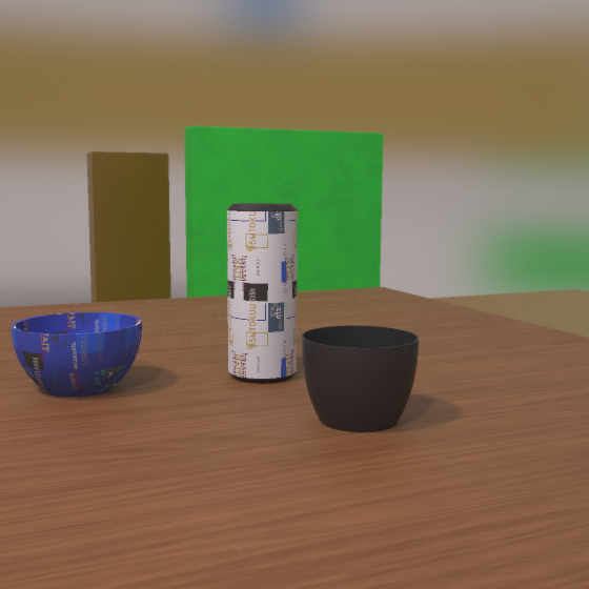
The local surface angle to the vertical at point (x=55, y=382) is 34°.
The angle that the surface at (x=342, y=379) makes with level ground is 83°.
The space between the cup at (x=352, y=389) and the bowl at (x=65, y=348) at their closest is 13 cm.
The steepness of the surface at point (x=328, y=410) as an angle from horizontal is 69°.
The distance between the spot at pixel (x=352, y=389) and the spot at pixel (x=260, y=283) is 14 cm.
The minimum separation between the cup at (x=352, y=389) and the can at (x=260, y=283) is 7 cm.
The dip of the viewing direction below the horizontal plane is 8°.
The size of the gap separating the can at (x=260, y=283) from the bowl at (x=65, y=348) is 7 cm.
